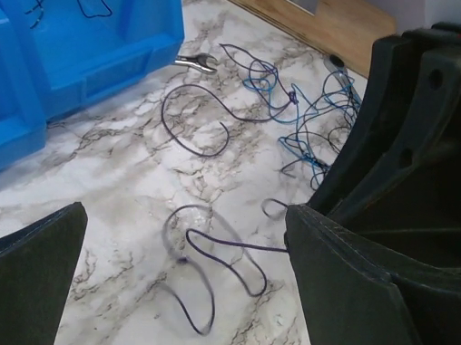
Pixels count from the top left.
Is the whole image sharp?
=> No, some of the cable in the foreground looks blurred.
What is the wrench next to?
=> The wrench is next to the blue plastic bin.
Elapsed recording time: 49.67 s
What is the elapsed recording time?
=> 49.67 s
At what distance from the camera does the silver wrench located at (196, 62) appear (centimeters)? Roughly is fine.
=> 41
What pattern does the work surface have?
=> It has a white marble pattern with grey-brown veins.
